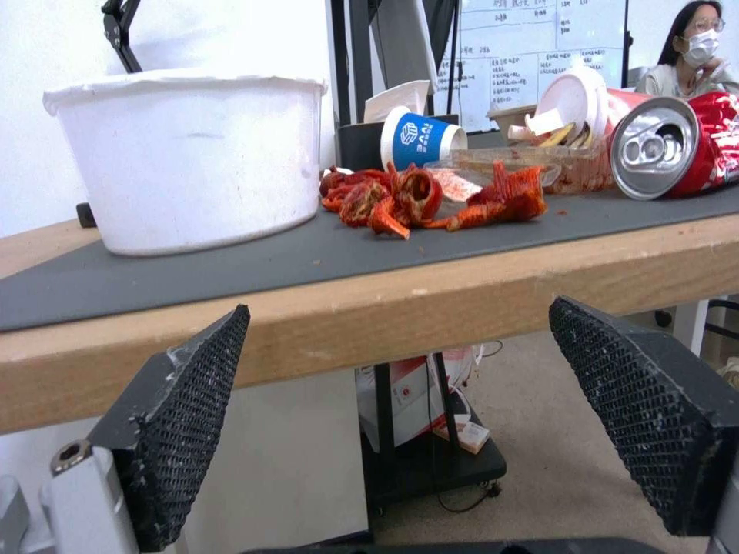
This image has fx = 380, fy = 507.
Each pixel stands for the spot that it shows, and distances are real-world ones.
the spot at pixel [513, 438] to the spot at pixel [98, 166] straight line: 138.5 cm.
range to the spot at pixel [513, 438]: 134.3 cm.
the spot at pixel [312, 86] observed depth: 29.5 cm.
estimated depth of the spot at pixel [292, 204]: 30.2 cm.
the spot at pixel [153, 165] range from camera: 24.0 cm.
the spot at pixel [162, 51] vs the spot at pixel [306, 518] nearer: The spot at pixel [162, 51].
